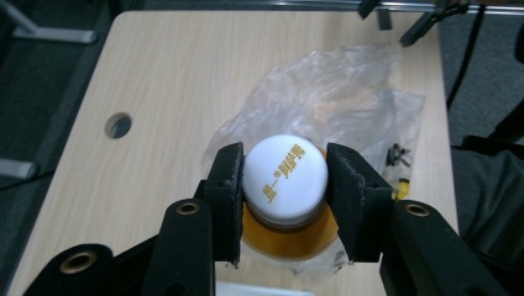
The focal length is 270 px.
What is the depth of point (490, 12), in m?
1.17
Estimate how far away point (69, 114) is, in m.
1.35
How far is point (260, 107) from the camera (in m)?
0.40
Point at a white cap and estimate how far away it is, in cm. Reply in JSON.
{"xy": [284, 179], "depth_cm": 9.1}
